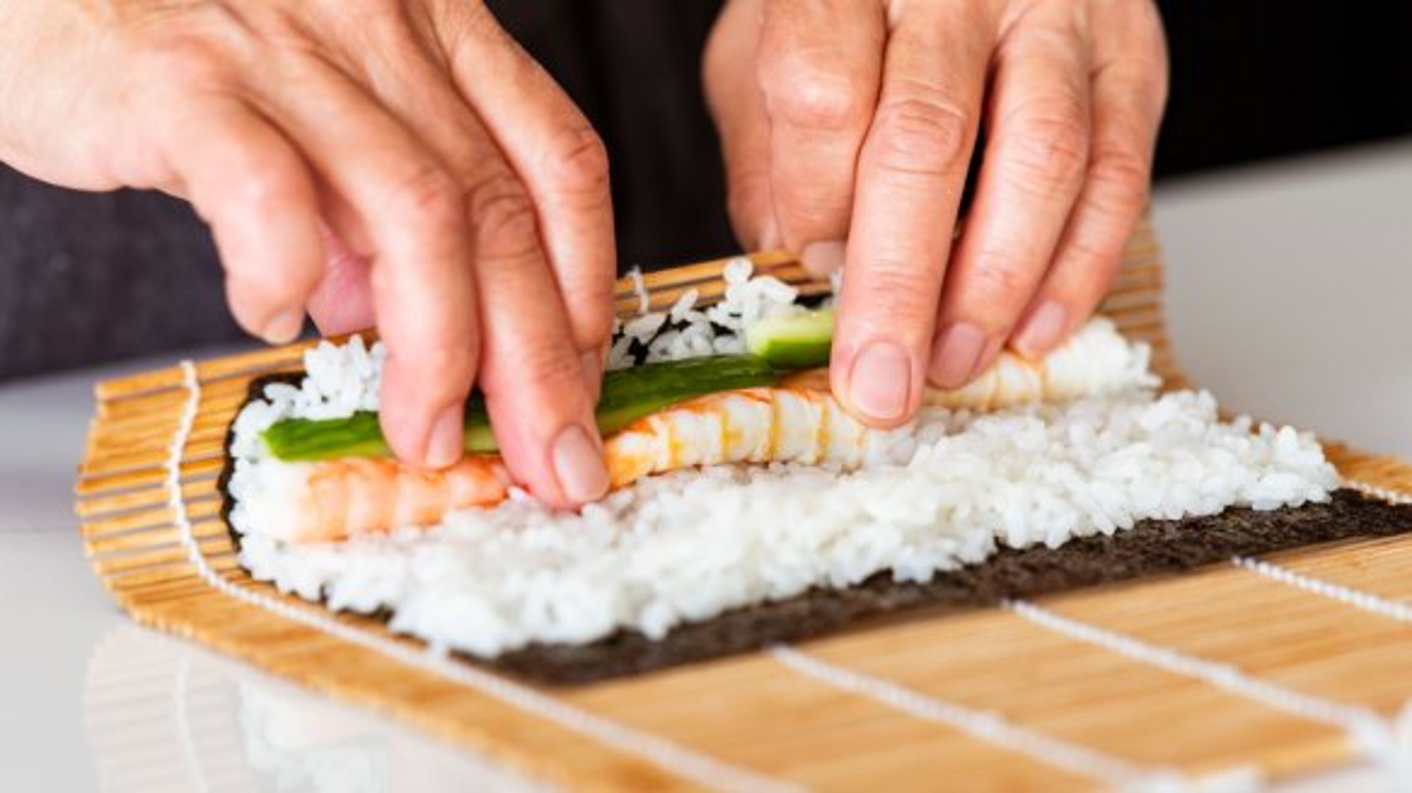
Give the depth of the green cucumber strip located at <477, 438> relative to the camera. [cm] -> approximately 54.3 centimeters
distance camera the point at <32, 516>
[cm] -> approximately 60.8 centimeters
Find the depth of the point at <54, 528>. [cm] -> approximately 59.9 centimeters
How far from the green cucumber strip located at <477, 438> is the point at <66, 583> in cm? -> approximately 8.6 centimeters
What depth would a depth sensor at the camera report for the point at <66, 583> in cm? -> approximately 56.2 centimeters
